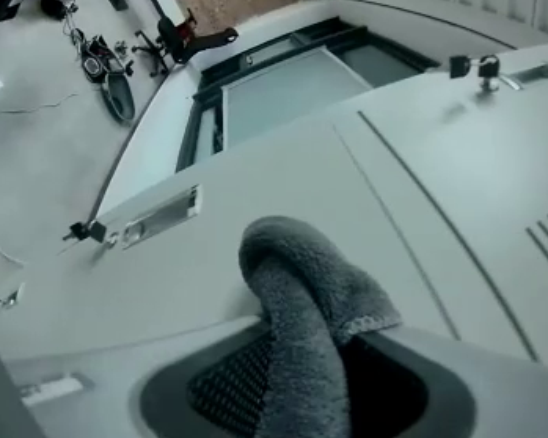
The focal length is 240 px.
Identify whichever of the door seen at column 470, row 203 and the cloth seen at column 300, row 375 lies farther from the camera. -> the door
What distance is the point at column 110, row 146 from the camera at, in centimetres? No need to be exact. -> about 166cm
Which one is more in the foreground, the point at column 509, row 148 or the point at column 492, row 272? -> the point at column 492, row 272
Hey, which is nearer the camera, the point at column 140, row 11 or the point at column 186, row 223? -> the point at column 186, row 223
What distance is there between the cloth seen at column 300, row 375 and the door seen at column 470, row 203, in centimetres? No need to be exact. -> about 14cm
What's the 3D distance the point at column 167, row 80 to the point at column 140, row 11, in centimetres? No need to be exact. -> about 137cm
